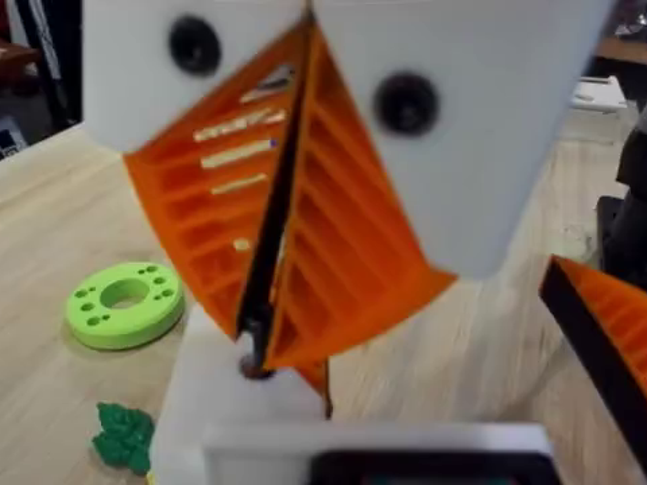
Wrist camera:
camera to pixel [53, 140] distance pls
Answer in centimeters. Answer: I'd estimate 67.2 cm.
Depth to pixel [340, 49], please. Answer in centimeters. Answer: 8.9 cm from the camera.
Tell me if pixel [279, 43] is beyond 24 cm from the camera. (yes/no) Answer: No.
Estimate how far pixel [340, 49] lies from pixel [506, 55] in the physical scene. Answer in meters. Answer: That's roughly 0.028 m.
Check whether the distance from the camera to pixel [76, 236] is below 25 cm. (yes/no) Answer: No.
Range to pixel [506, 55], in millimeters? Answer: Approximately 82 mm.
